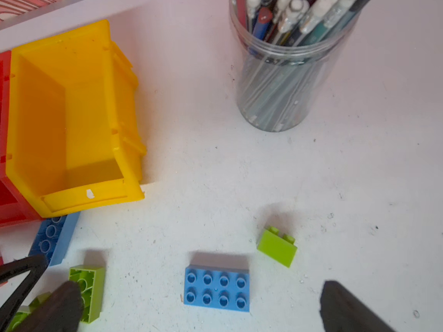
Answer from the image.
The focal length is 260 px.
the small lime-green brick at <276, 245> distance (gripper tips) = 16.6 centimeters
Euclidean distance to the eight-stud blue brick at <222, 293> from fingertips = 17.8 centimeters
